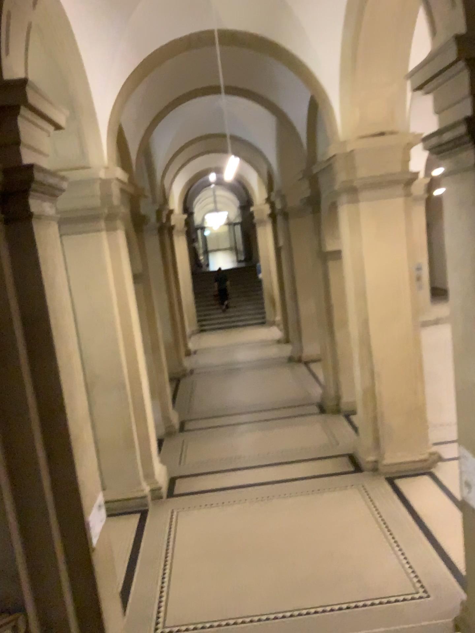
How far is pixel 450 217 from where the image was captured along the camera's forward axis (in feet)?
12.6

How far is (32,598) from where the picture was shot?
355 centimetres

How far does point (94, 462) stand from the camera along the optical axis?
13.2 ft

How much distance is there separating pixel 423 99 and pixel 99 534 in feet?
13.1

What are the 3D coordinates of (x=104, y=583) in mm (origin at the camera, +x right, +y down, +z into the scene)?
(-999, 1999, 3951)

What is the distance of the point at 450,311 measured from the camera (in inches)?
155

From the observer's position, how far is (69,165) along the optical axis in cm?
416

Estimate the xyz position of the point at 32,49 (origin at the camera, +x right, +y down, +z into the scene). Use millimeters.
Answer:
(-1391, -1789, 3586)

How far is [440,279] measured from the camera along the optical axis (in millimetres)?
4145

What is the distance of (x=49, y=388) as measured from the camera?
3.56 m

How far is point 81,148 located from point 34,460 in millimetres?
2499

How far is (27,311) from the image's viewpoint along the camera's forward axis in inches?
135

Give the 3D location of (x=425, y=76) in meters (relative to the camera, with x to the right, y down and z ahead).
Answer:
(1.34, -1.71, 3.82)

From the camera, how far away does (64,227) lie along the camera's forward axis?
393 cm

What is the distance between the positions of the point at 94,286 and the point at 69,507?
68.0 inches

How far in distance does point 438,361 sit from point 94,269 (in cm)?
297
